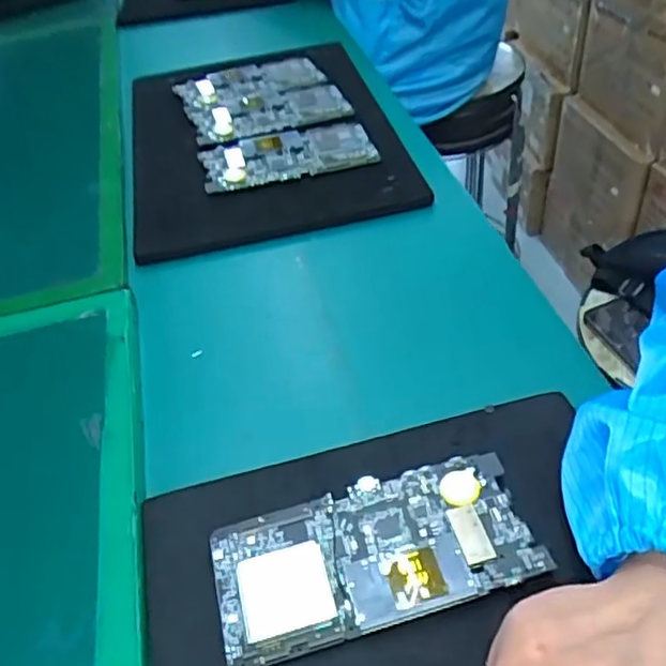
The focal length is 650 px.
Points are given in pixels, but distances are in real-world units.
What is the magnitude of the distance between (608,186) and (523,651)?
1.189m

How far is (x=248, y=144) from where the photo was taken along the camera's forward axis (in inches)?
23.77

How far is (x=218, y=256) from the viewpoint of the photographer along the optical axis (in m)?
0.527

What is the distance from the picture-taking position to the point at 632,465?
10.63 inches

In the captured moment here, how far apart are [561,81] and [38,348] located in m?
1.330

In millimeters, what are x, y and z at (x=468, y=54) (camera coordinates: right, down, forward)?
(219, -450, 1051)

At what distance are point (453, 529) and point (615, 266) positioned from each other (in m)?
0.635

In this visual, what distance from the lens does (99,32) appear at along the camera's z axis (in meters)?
0.901

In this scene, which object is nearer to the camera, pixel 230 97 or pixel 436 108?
pixel 230 97

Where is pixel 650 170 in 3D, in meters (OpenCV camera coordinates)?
(0.563, -0.288, 1.155)

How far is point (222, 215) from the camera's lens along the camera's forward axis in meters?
0.545

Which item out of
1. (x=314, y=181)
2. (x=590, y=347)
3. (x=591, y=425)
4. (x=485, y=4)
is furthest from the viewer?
(x=485, y=4)

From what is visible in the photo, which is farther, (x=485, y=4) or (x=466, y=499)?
(x=485, y=4)

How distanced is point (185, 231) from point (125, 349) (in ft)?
0.426

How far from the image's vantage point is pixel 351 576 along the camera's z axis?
0.311m

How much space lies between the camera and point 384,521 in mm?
333

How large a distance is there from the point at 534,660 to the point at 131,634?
186mm

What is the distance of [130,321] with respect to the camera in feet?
1.487

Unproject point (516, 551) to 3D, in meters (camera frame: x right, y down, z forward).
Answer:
(0.089, 0.106, 0.314)

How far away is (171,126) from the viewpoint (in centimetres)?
64.8

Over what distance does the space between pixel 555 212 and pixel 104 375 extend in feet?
4.504

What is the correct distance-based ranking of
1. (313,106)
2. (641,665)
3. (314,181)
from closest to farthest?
(641,665) → (314,181) → (313,106)

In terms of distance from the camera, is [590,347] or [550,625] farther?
[590,347]
